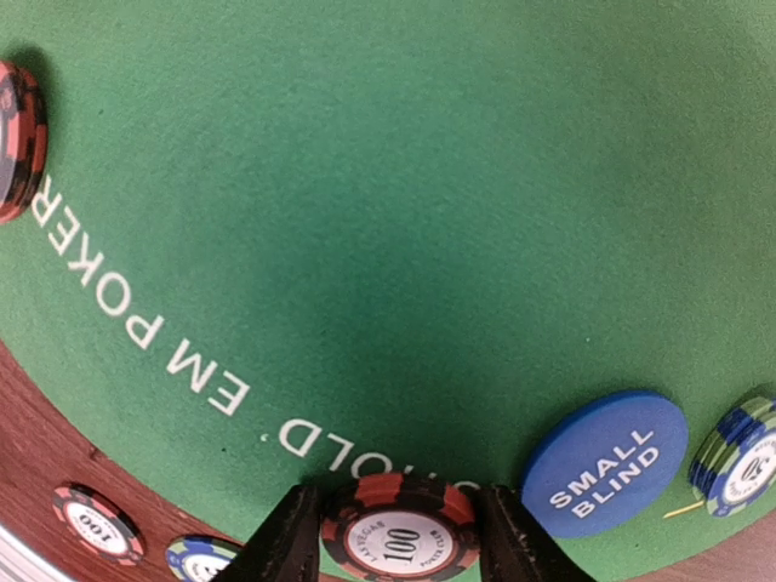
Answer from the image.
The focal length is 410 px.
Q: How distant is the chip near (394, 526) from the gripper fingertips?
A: Estimated at 1 centimetre.
